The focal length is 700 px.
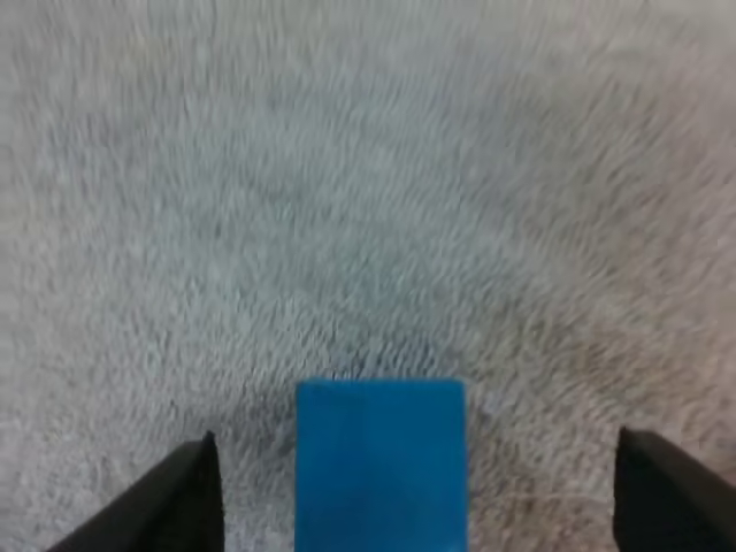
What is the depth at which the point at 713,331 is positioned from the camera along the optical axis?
0.198 meters

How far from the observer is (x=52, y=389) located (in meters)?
0.203

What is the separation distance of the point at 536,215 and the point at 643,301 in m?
0.039

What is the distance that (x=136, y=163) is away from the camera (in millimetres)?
207

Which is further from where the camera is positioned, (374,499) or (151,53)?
(151,53)

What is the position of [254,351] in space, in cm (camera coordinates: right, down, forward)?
(-3.5, 1.9, 20.2)

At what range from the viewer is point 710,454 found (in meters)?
0.196

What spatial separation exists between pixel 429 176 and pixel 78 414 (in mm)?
122

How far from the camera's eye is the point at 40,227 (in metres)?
0.207

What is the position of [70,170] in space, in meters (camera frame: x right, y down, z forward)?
(-0.090, -0.034, 0.208)

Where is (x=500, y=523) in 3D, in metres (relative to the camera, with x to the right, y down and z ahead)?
(0.034, 0.066, 0.196)

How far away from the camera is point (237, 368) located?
0.201 metres

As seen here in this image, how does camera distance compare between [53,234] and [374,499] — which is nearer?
[374,499]

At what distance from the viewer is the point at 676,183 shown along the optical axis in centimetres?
20.2

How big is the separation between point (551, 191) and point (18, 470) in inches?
6.77

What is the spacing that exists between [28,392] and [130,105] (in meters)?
0.089

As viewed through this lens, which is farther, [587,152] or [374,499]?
[587,152]

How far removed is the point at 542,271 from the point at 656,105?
58 mm

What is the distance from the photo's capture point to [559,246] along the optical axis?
7.92 inches

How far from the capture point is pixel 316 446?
159 mm
